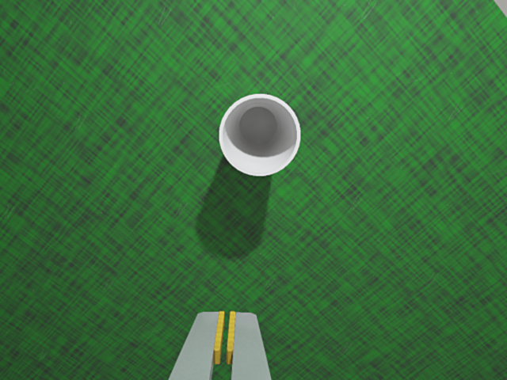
Question: How far left or right of the fingertips is the cup at <259, 134>?
A: left 2.2cm
B: right 2.2cm
Answer: B: right 2.2cm

Question: Is the surface at <176, 290> located at the right of the gripper, in this picture?
A: Yes
B: No
Answer: B: No

Question: sideways offset the surface at <394, 94> vs gripper
A: right 19.1cm
B: left 19.1cm
Answer: A: right 19.1cm

Question: You're trying to reach the surface at <53, 31>. Move left or right?
A: left
B: right
Answer: A: left

